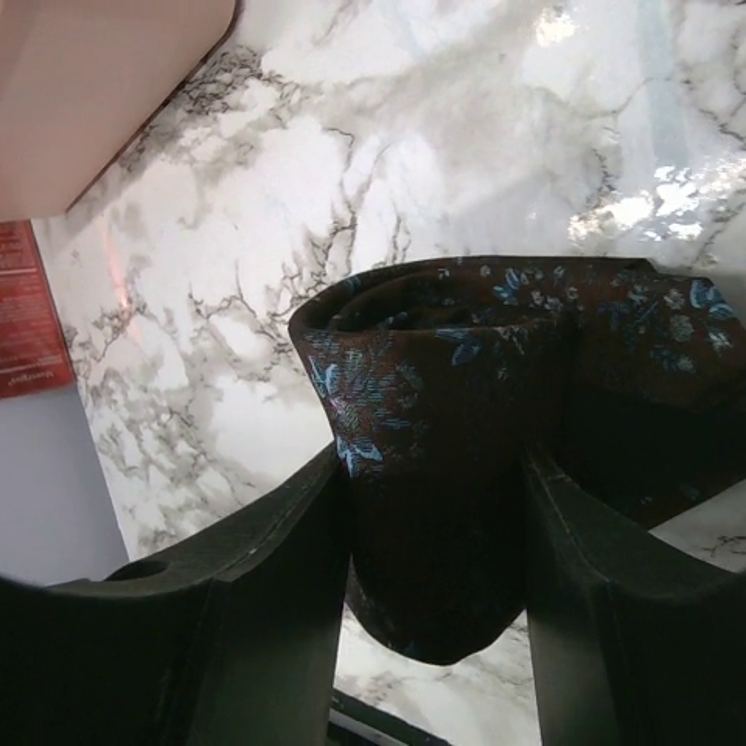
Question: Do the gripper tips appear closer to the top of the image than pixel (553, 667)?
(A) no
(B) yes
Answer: (B)

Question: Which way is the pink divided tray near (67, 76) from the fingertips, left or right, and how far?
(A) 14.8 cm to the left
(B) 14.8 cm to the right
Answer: (A)

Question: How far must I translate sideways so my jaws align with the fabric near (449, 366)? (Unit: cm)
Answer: 0.5 cm to the right

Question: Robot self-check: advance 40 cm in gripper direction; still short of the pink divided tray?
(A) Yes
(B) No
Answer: (B)

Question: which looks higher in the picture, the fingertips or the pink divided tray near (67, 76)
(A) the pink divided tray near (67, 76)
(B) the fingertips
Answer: (A)

